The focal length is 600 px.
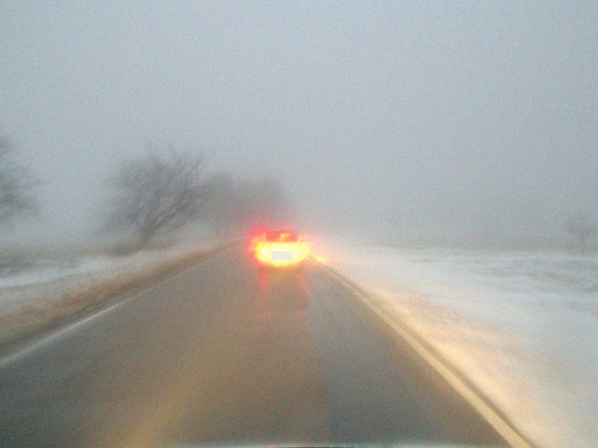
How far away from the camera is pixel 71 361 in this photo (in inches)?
270

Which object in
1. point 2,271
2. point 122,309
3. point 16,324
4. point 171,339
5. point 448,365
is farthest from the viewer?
point 2,271

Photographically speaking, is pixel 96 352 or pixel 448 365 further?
pixel 96 352

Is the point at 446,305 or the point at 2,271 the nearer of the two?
the point at 446,305

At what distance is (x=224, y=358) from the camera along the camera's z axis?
22.9 ft

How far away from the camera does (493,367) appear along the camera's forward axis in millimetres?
6430

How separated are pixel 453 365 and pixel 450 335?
195 cm

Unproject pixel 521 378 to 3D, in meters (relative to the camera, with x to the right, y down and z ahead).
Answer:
(2.23, 1.47, 6.00)

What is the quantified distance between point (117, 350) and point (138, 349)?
0.24 meters

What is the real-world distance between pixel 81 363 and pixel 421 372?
3.75m

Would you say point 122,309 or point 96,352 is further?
point 122,309

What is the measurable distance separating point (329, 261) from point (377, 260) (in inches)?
229

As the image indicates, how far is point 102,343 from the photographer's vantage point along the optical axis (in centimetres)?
797

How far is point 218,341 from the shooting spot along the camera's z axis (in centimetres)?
799

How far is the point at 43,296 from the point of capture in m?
12.8

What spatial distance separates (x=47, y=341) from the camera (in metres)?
8.31

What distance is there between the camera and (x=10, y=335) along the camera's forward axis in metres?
8.88

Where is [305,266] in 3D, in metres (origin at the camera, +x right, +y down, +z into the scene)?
(0.23, 1.39, 20.91)

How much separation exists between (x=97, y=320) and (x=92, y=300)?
3220 mm

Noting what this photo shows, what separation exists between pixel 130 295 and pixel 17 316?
3841 millimetres

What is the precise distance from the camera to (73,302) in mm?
12337

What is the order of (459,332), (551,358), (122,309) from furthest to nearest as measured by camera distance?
(122,309)
(459,332)
(551,358)

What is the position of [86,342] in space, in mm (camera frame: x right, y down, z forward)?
(-2791, 1478, 8002)
